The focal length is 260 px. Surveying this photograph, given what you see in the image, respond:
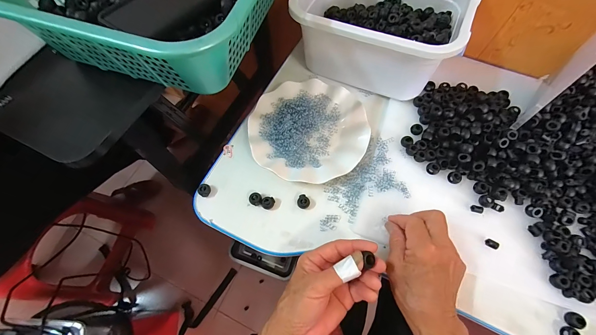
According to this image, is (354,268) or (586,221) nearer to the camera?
(354,268)

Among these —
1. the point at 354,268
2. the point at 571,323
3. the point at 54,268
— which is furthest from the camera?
the point at 54,268

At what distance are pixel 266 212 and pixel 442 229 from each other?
223 millimetres

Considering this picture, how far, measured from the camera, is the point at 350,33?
1.168ft

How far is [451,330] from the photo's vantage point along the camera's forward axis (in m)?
0.258

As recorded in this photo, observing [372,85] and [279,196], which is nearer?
[279,196]

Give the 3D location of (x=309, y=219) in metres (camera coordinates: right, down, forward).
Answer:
(0.015, 0.073, 0.361)

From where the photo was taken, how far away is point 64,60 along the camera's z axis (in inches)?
14.14

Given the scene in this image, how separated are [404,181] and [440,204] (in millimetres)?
57

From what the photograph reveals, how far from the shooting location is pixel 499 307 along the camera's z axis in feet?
1.045

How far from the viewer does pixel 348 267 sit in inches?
10.84

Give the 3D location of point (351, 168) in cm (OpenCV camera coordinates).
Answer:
(7.7, 0.1, 37.5)

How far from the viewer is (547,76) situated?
0.428 meters

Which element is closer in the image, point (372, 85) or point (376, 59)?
point (376, 59)

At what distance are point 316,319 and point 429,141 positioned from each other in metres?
0.293

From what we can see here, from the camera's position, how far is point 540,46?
1.424ft

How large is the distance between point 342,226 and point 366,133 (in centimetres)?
14.6

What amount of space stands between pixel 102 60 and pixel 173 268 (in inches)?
31.94

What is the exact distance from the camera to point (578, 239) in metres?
0.335

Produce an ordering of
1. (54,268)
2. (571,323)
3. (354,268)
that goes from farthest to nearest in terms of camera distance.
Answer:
1. (54,268)
2. (571,323)
3. (354,268)

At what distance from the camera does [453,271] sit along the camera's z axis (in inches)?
10.85

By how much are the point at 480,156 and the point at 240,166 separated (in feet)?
1.145

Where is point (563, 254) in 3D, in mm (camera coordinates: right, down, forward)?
(330, 108, 320)
